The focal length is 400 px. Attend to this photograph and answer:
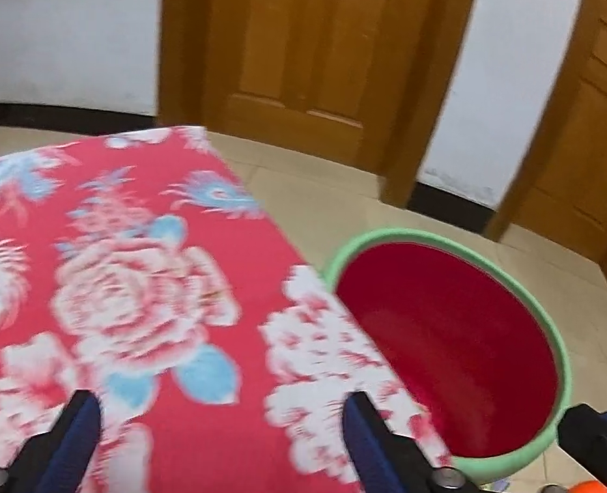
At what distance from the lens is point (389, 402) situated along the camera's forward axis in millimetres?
220

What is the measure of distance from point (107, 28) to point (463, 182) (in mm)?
1405

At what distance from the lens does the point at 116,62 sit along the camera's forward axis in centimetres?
127.2

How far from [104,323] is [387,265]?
10.92 inches

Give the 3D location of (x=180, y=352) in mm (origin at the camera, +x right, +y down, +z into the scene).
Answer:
(-68, 59, 211)

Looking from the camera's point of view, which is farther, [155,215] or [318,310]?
[155,215]

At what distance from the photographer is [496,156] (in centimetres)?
132.1

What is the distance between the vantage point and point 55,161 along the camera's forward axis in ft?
1.09

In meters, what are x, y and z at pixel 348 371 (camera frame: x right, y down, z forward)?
(0.028, 0.073, 0.229)

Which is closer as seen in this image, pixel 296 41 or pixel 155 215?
pixel 155 215

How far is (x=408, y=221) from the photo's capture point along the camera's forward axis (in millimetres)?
1447

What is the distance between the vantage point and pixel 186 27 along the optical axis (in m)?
1.22

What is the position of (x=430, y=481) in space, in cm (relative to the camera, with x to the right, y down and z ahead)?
(3.1, 5.0, 7.5)

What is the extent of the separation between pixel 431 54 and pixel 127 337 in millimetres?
1308

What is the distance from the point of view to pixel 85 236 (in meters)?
0.26

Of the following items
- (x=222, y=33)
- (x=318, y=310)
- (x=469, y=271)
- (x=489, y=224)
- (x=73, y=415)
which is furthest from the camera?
(x=489, y=224)

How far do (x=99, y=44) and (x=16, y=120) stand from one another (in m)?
0.60

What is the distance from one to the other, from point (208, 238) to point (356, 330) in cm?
12.7

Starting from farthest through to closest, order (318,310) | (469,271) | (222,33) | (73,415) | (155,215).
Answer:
(222,33) → (469,271) → (155,215) → (318,310) → (73,415)

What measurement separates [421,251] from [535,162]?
3.974 ft

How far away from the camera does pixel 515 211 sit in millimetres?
1427

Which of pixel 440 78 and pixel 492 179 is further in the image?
pixel 492 179

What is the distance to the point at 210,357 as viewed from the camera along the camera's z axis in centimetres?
21.4
